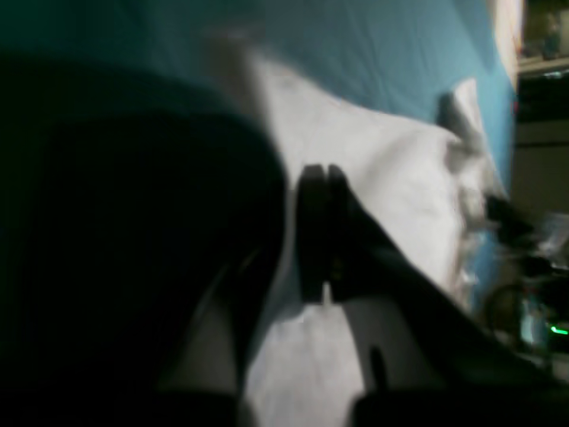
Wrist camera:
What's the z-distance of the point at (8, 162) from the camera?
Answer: ~8.8 cm.
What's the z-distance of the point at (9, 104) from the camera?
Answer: ~8.8 cm.
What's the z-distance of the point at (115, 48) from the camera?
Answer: ~10.5 cm.
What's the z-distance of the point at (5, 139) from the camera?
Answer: ~8.7 cm.
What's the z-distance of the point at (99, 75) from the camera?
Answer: ~10.2 cm.
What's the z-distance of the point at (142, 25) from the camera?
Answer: ~11.0 cm.
